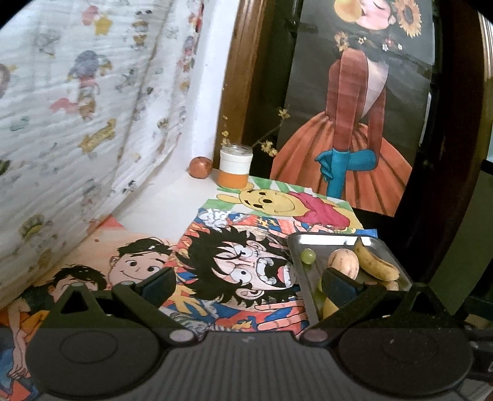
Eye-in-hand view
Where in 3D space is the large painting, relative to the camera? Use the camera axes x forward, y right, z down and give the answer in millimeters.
(744, 406, -407)
